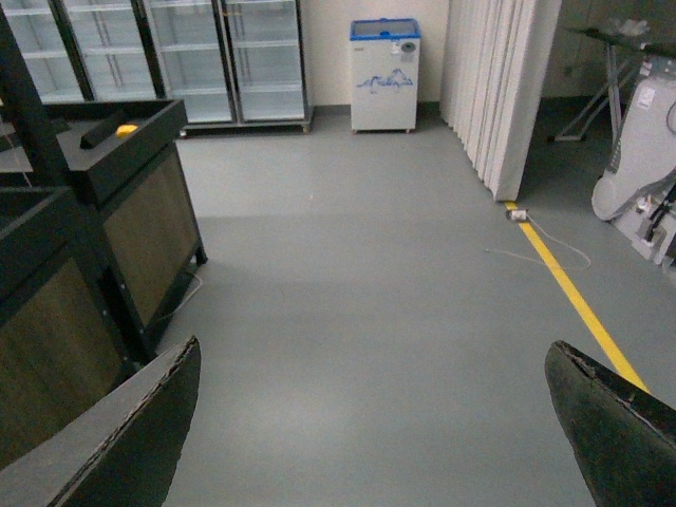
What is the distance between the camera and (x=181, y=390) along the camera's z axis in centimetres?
8.7

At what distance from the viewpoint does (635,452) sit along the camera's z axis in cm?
7.3

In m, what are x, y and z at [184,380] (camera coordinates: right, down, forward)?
(-0.033, 0.026, 0.089)

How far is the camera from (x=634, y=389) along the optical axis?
0.261ft

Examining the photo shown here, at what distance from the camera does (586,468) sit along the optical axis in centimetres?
8.6

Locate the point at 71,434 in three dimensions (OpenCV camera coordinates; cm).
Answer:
(-4.3, 2.8, 6.7)

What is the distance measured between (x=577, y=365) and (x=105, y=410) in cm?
9.2

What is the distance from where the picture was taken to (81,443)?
0.214 ft

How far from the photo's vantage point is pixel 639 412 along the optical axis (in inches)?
2.89

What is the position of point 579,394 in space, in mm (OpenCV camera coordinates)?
(50, 28, 87)

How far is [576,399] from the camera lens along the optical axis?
0.088 meters

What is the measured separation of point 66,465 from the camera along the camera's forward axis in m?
0.061

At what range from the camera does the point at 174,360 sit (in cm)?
8.6

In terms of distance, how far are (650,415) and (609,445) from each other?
11 millimetres
